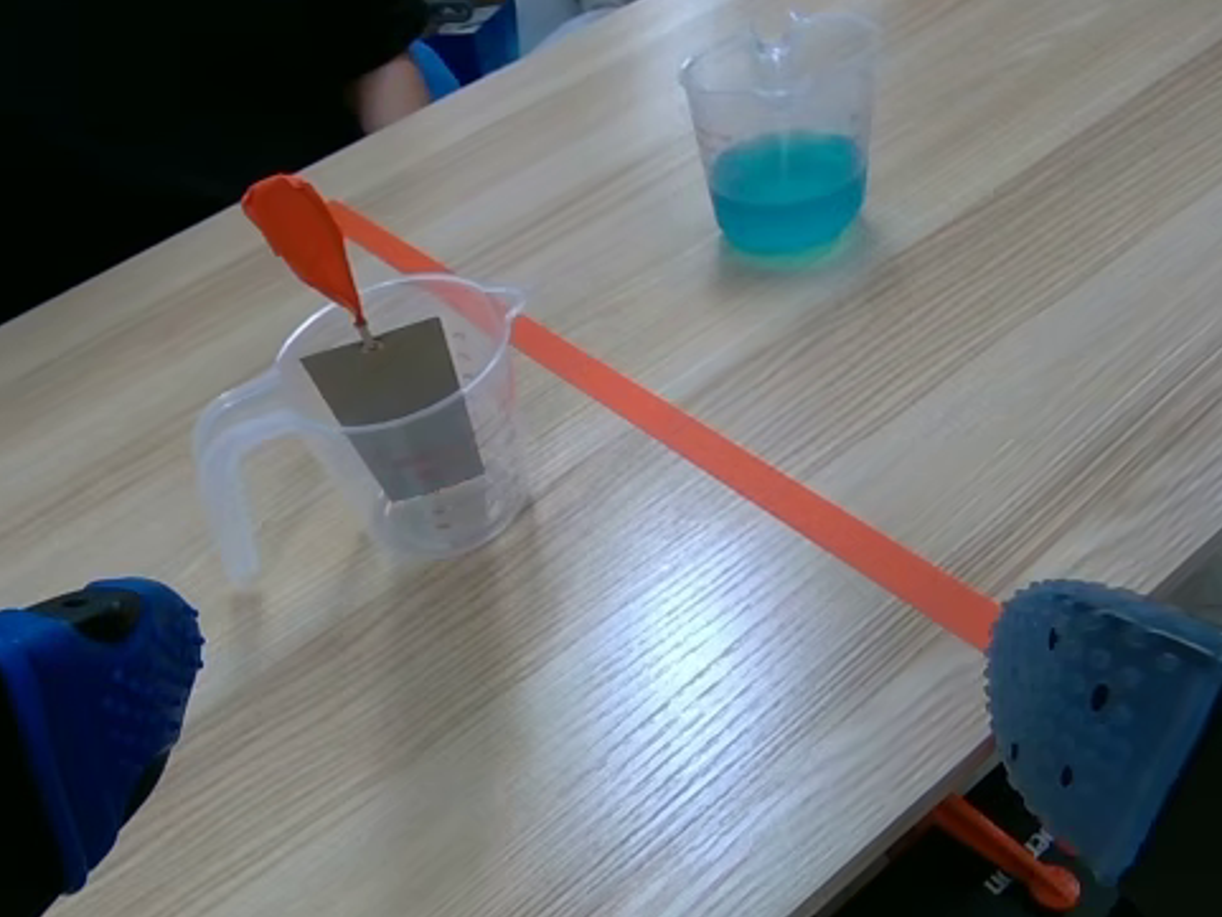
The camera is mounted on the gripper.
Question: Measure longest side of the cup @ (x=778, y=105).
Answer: 11.3 centimetres

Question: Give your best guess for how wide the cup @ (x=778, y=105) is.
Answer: 7.9 centimetres

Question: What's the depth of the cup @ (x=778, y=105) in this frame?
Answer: 44.9 centimetres

